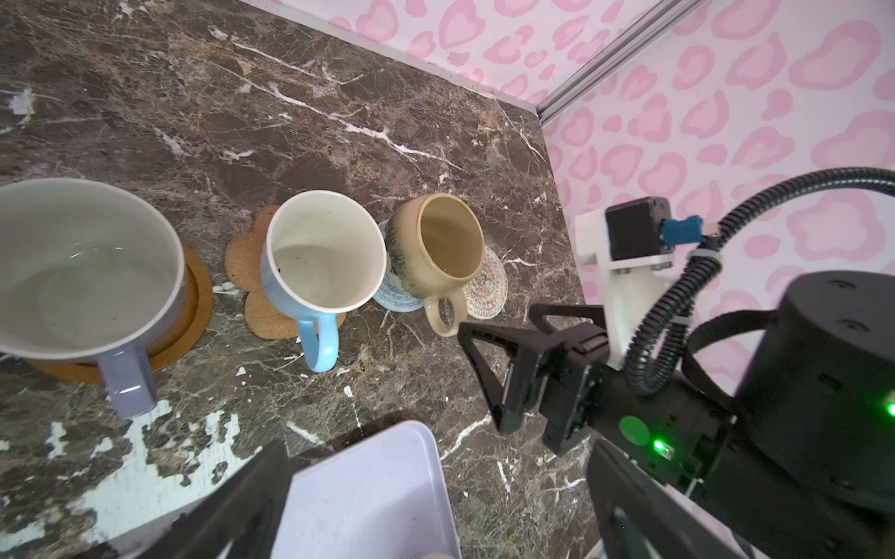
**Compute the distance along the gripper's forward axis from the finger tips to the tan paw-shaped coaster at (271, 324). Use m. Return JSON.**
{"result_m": 0.174}

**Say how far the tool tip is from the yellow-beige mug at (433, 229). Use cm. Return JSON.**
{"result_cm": 29.1}

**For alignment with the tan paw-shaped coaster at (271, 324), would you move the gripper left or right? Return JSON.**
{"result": "left"}

